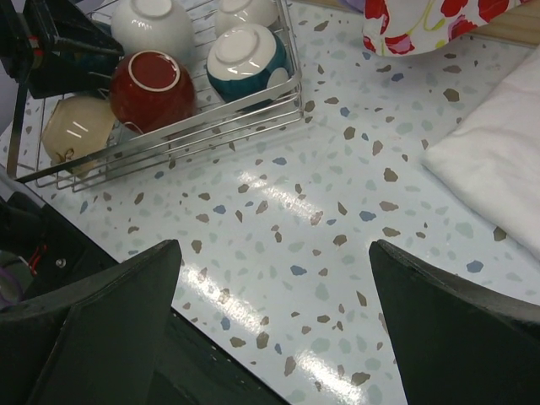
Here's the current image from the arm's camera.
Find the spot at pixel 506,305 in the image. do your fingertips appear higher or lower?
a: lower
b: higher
b
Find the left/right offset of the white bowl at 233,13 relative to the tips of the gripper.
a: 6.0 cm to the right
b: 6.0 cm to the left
b
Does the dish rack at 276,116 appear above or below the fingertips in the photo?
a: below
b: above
b
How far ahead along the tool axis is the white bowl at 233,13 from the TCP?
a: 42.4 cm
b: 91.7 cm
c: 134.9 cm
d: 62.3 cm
a
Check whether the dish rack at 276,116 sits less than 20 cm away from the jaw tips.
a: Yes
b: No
b
